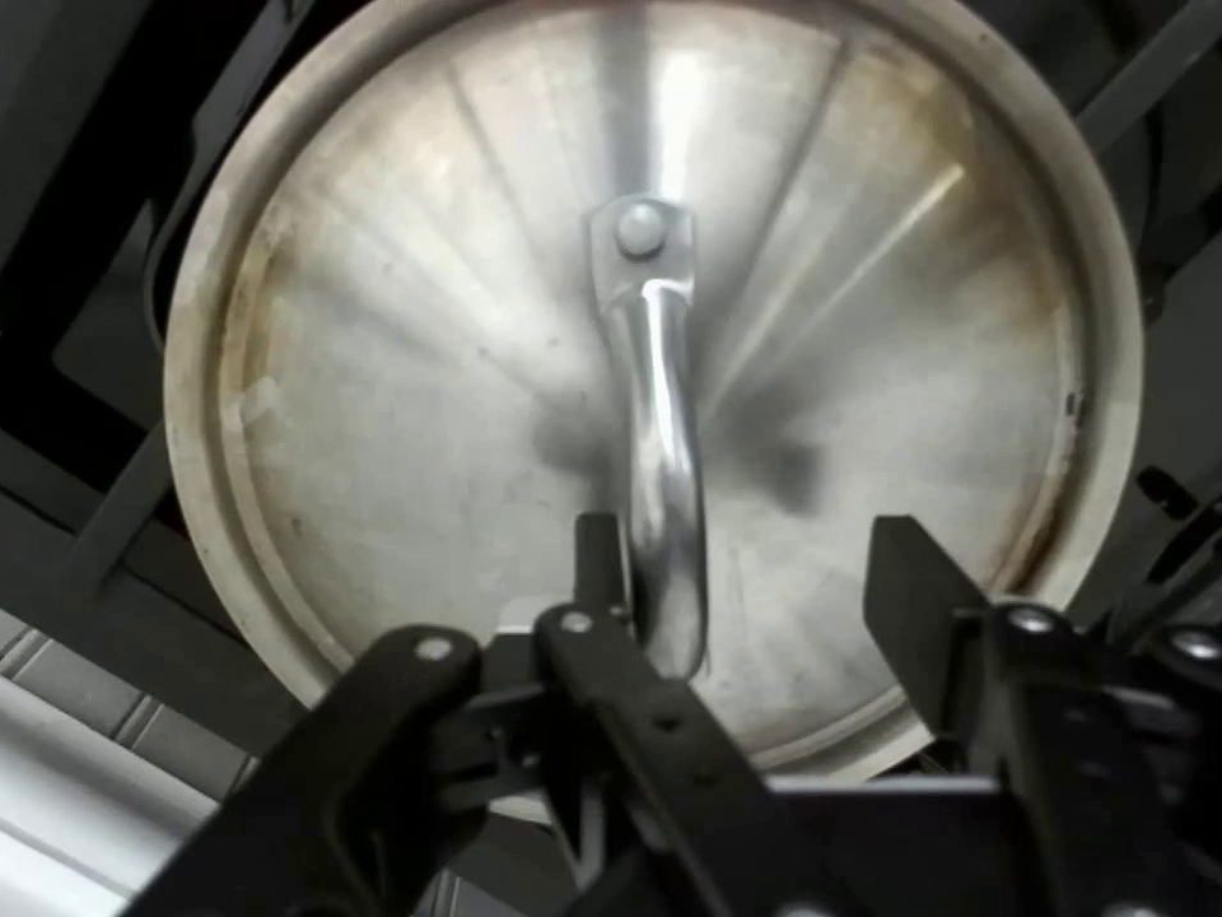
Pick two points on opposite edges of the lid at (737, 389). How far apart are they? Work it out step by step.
Physical size ~ 18.9 cm
Endpoints: (166, 389), (1139, 389)
Size in pixels = 1139 - 166 = 973 px
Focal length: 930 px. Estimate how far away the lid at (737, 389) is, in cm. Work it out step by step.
Depth = focal length * physical size / size in pixels = 930 * 18.9 / 973 = 18.1 cm
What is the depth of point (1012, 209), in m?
0.17
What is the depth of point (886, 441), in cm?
18.4
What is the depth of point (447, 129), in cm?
16.6
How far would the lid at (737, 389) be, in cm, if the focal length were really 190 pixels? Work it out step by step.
Depth = focal length * physical size / size in pixels = 190 * 18.9 / 973 = 3.7 cm
